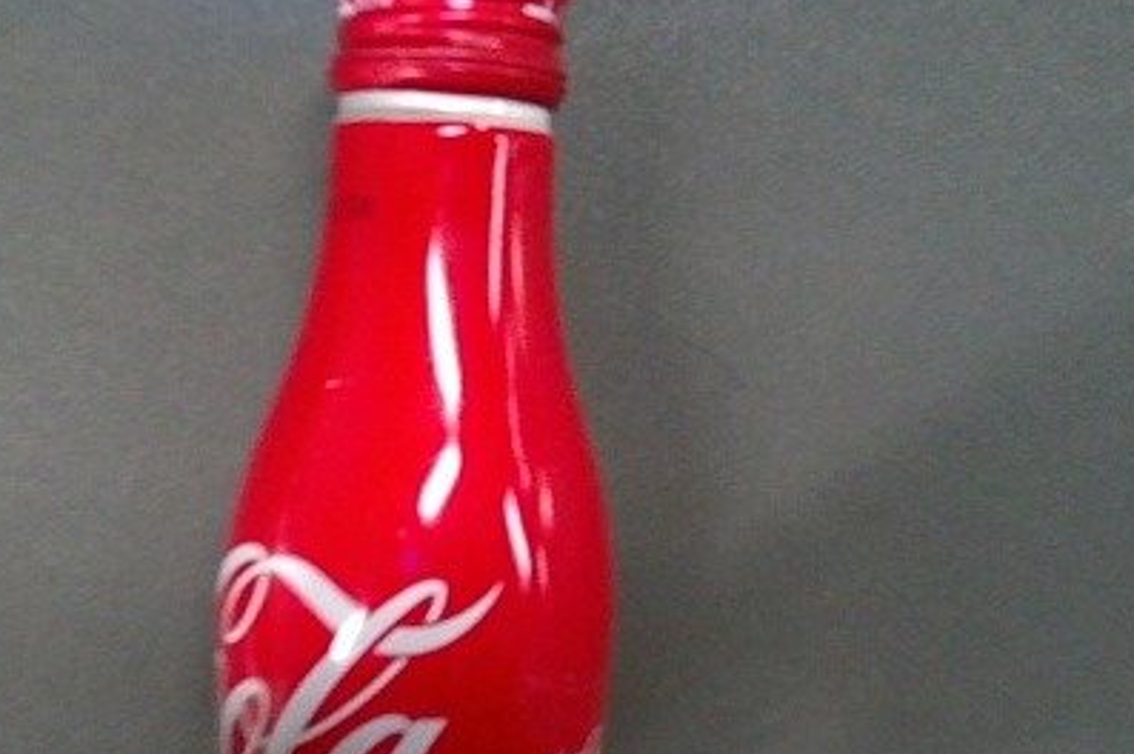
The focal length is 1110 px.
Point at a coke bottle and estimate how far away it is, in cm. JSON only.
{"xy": [412, 572], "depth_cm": 11.8}
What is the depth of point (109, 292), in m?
0.164
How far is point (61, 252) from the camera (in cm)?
16.3
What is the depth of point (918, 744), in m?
0.176
